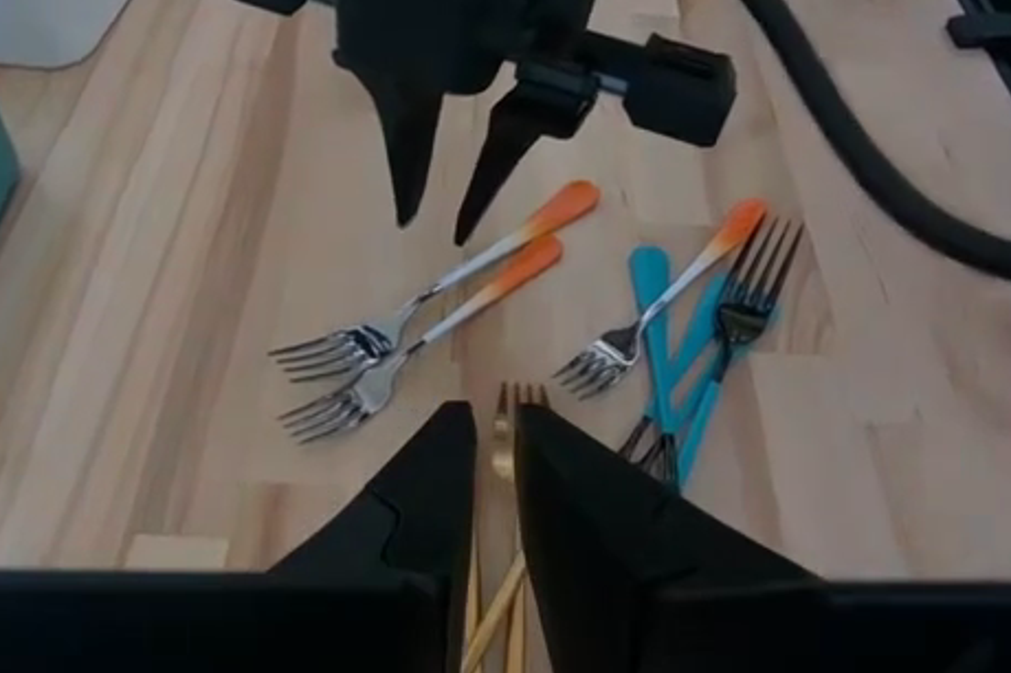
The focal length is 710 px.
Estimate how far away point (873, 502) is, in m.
0.302
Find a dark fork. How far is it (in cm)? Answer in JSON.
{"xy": [752, 289], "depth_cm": 36.1}
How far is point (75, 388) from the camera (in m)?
0.340
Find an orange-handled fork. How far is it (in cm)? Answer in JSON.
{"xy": [357, 346], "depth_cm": 34.9}
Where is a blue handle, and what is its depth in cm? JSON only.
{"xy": [649, 265], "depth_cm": 37.0}
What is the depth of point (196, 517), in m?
0.305
